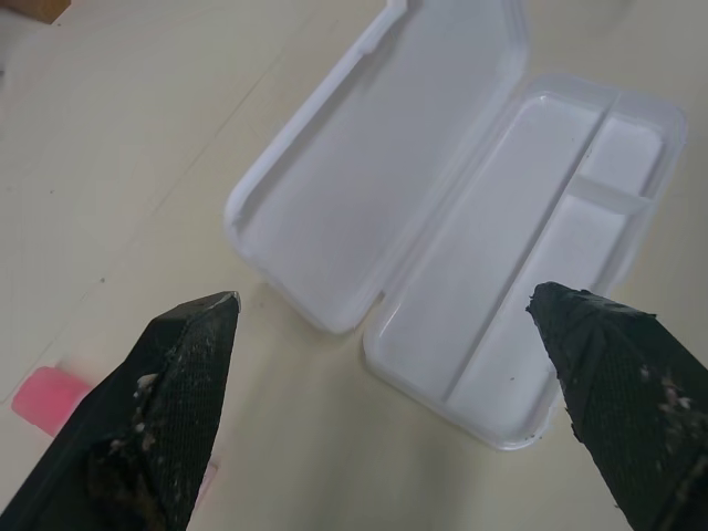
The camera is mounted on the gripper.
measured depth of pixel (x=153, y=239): 0.265 metres
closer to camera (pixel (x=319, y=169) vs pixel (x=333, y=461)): pixel (x=319, y=169)
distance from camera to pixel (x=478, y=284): 0.209 metres
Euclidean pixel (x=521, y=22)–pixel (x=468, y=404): 0.198 metres
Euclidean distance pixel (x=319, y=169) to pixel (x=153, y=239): 0.152 metres
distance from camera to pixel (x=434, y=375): 0.196 metres
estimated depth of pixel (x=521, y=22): 0.229 metres
